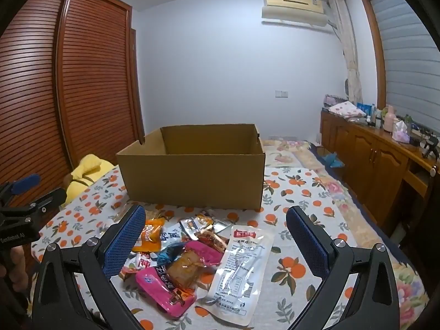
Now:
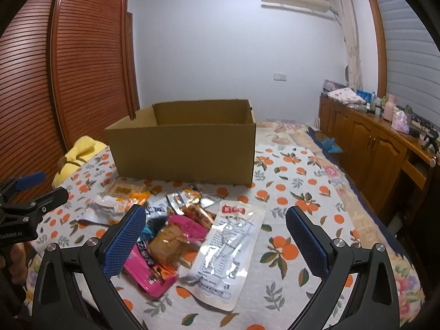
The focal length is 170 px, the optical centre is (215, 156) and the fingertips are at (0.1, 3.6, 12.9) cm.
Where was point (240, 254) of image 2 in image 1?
[253, 275]
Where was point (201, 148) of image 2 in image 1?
[213, 176]
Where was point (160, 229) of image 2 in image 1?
[178, 255]
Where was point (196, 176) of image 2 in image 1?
[207, 201]
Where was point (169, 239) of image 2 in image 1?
[187, 265]
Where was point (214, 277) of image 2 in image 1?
[231, 297]
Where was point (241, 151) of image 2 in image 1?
[250, 179]
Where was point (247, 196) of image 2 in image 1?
[256, 220]
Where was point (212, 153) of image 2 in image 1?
[223, 181]
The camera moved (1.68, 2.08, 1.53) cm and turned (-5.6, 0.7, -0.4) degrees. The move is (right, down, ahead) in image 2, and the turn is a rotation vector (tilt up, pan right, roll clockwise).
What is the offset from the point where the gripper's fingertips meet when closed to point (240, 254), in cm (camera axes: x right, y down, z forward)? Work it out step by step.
In image 1: (253, 275)
Lens distortion: too large to triangulate
Estimated depth ≈ 18.3 cm
Right of the camera ≈ 3.0 cm
Down from the camera ≈ 12.0 cm
From the fingertips = (right, down, depth) − fingertips = (3.0, 12.0, 18.3) − (0.1, 3.6, 12.9) = (2.9, 8.4, 5.4) cm
Would closing now pinch that exact spot? no
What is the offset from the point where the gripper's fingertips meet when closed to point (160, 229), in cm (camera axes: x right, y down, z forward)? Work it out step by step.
In image 1: (178, 255)
Lens distortion: large, but it has little effect on this depth
Without the rotation = (178, 255) rotated by (5.6, -0.7, 0.4) degrees = (177, 234)
Disparity in x = 177 − 160 = 17 px
Pixels from centre = 177 − 215 = -38 px
Depth = (focal length × move right − pixels from centre × move ahead) / disparity = (170 × 1.68 − (-38) × 1.53) / 17 = (285.6 − (-58.14)) / 17 = 343.74 / 17 = 20.2 cm
Right of the camera ≈ -7.3 cm
Down from the camera ≈ 9.6 cm
From the fingertips = (right, down, depth) − fingertips = (-7.3, 9.6, 20.2) − (0.1, 3.6, 12.9) = (-7.4, 6.0, 7.3) cm
Would closing now pinch that exact spot? no
